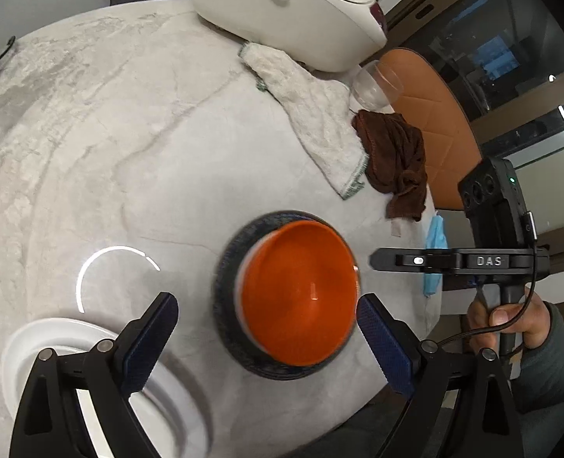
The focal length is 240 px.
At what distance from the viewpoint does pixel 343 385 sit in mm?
257

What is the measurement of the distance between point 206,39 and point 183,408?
0.480 meters

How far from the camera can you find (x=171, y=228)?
21.1 cm

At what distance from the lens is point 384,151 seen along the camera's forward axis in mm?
345

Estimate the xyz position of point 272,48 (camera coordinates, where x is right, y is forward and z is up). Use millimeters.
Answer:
(-10, 279, 264)

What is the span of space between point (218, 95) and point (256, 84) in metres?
0.066

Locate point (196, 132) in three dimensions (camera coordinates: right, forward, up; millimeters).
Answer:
(-94, 242, 108)

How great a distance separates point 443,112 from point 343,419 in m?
0.716

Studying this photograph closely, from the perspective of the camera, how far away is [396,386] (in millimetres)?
68

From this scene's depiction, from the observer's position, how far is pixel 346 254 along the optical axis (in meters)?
0.200

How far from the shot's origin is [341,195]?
1.008 ft

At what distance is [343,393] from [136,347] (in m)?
0.288

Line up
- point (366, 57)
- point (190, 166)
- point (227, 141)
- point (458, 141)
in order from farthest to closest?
point (458, 141)
point (366, 57)
point (227, 141)
point (190, 166)

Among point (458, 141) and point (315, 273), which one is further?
point (458, 141)

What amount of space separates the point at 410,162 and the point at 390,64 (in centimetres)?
38.7

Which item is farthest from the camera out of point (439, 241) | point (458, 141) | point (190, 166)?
point (458, 141)

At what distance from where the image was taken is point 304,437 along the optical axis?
0.710 feet

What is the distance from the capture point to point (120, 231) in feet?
0.612

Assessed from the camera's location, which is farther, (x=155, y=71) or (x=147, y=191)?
(x=155, y=71)

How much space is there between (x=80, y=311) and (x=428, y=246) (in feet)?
1.676

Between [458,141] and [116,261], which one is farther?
[458,141]

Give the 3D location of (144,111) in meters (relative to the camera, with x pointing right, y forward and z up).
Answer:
(-0.154, 0.217, 0.135)

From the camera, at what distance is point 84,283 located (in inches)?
6.28
